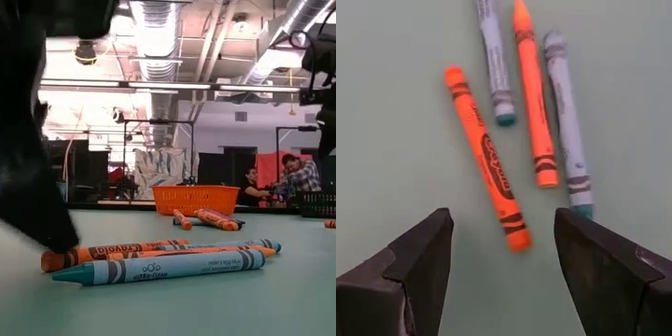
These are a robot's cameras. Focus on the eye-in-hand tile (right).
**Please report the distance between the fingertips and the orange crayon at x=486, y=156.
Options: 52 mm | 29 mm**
29 mm

